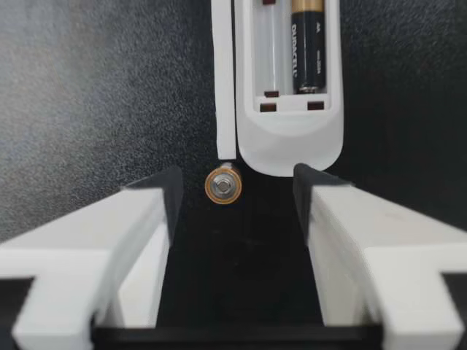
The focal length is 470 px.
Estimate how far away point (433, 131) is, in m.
0.219
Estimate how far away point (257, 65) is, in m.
0.200
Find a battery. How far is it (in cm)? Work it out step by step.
Position in the image: (309, 44)
Edge pixels: (292, 47), (324, 46)
Size in the image = sqrt((324 - 292)**2 + (47 - 46)**2) = 32 px
True size ~ 1.4 cm
Depth = focal length * true size / size in the image = 470 * 1.4 / 32 = 20.6 cm
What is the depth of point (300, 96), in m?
0.198
